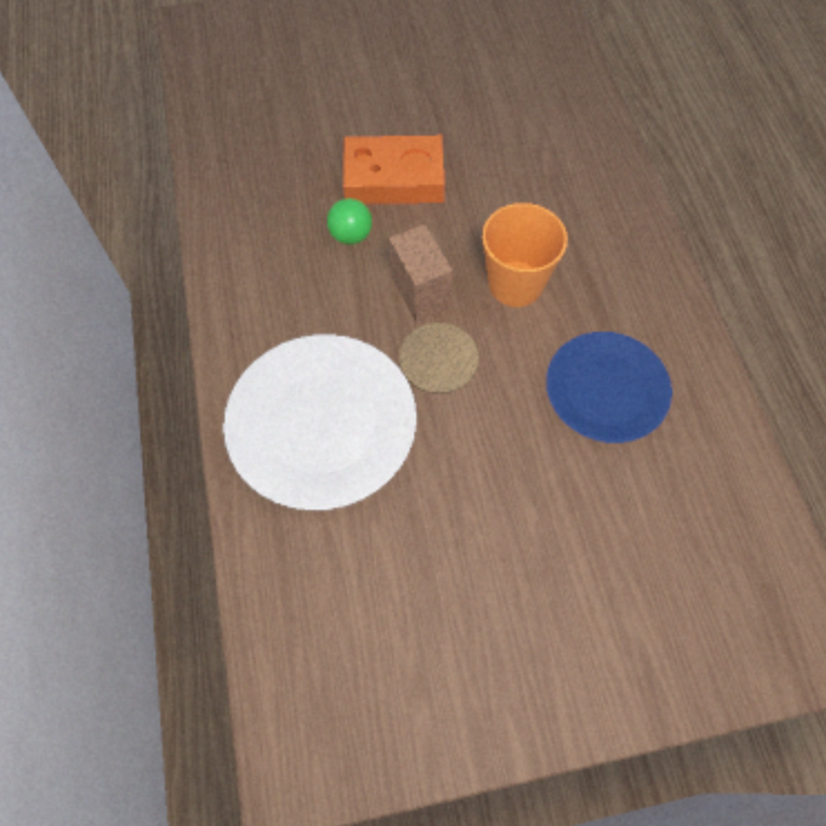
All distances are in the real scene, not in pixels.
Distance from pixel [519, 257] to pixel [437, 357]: 16 centimetres
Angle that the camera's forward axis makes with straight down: 25°
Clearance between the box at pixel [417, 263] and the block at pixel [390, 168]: 9 centimetres
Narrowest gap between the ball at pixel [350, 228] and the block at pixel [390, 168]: 2 centimetres
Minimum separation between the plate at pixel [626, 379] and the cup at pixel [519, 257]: 6 centimetres
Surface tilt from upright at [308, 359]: 72°
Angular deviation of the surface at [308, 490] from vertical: 73°
